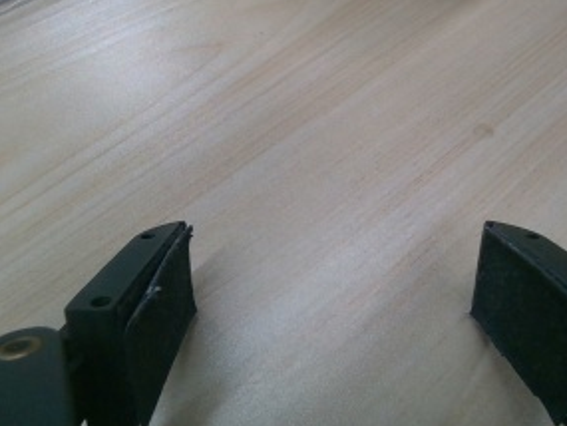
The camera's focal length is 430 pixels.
Comparing the spot at pixel (x=273, y=271) and the wood grain seen at (x=319, y=134), the more distant object is the wood grain seen at (x=319, y=134).
The Euclidean distance from the spot at pixel (x=458, y=391) to the wood grain seen at (x=319, y=134) measures 3 inches.
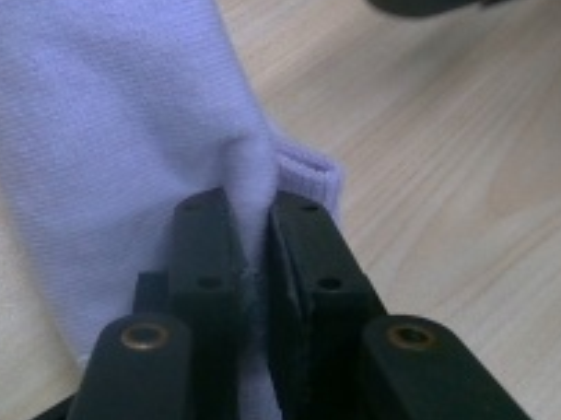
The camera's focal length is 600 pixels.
The Euclidean distance from the spot at pixel (x=131, y=291) to the cloth seen at (x=98, y=134) measures 1 inch.
